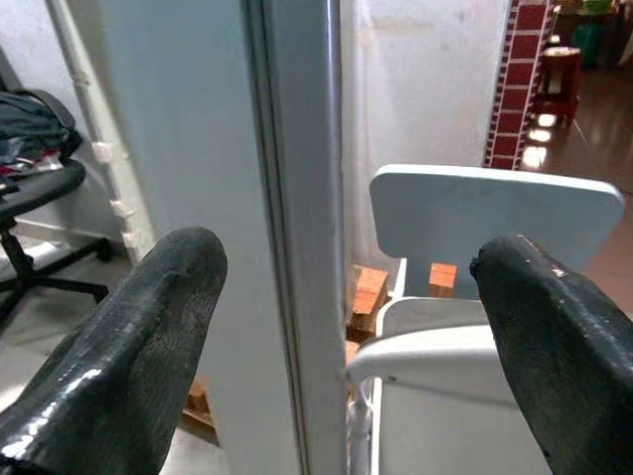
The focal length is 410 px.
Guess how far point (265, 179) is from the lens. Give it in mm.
around 188 mm
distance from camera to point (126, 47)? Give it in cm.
around 17 cm
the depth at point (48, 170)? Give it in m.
around 1.15 m
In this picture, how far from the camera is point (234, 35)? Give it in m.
around 0.16 m
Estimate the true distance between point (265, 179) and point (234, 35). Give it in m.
around 0.06 m
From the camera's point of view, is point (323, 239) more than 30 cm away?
nope
